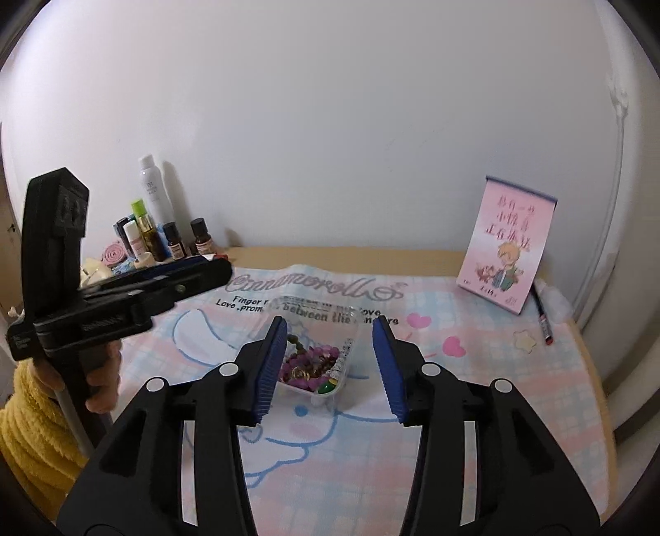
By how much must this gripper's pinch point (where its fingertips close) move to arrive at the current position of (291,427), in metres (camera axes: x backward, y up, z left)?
(-0.070, -0.120, 0.036)

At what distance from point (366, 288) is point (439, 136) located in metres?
0.26

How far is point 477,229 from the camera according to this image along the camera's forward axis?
289 millimetres

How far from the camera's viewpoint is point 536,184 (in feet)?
1.04

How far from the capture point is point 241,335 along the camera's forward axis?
0.996 feet

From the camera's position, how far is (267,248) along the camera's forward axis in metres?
0.49

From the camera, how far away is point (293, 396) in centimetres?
22.8

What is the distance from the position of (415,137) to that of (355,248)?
222 millimetres

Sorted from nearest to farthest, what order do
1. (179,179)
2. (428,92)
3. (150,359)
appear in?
(150,359) → (428,92) → (179,179)

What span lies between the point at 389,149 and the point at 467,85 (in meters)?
0.17

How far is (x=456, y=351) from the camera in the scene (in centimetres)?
24.2

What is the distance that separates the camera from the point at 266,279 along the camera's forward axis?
403 millimetres

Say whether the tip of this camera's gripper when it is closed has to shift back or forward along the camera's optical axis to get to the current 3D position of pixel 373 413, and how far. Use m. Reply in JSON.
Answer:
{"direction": "forward", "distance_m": 0.076}

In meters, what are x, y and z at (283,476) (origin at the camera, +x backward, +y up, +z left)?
(-0.157, -0.185, 0.039)

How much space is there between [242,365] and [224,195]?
18.34 inches

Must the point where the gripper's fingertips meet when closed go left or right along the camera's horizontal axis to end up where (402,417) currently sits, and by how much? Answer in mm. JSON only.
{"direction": "right", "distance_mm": 21}

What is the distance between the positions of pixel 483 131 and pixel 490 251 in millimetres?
199

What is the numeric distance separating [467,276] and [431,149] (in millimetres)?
203

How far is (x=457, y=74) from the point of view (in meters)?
0.27

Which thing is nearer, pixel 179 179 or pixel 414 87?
pixel 414 87

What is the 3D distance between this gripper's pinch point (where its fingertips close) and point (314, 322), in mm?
190

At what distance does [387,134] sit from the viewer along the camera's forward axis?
0.35 m

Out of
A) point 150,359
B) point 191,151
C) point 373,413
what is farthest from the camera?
point 191,151

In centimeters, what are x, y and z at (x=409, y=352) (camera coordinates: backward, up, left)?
(-8.7, -3.4, -3.0)

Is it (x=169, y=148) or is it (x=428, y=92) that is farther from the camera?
(x=169, y=148)

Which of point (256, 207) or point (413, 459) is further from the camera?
point (256, 207)

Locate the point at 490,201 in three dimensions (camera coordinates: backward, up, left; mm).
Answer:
(-274, 77, -209)
